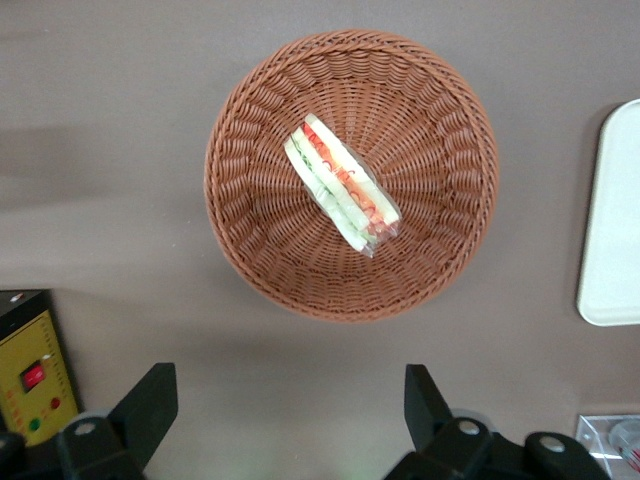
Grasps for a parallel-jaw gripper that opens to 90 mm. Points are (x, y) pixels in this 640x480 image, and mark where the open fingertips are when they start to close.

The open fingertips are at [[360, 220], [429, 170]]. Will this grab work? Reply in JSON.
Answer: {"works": false, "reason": "finger_hits_object"}

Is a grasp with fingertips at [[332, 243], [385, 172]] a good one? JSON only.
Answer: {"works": true}

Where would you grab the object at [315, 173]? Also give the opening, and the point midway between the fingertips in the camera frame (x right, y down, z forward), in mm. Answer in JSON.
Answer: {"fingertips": [[333, 236], [378, 173]], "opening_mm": 70, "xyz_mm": [29, -35, 345]}

